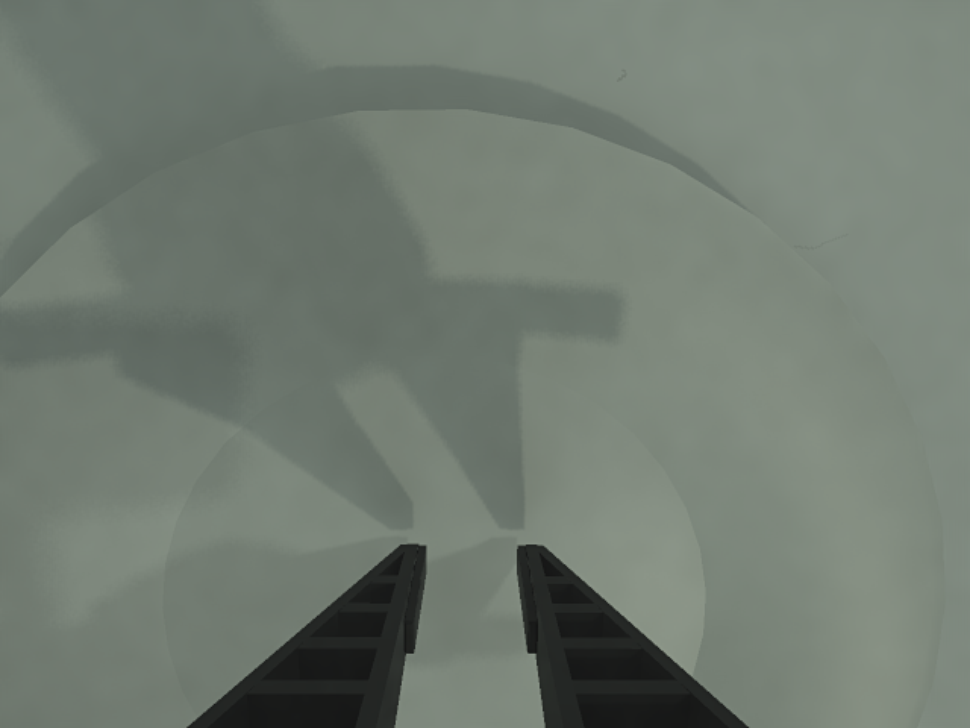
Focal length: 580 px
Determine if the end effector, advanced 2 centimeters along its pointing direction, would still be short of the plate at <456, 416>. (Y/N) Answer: N
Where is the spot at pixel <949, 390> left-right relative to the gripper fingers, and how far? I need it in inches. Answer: Should be 4.8 inches to the right.
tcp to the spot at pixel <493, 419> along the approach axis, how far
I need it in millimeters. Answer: Close to 9 millimeters.
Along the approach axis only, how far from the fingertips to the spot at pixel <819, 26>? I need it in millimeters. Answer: I'd say 13 millimeters.
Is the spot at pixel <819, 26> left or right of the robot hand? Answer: The answer is right.
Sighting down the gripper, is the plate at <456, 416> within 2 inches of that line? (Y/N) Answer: Y
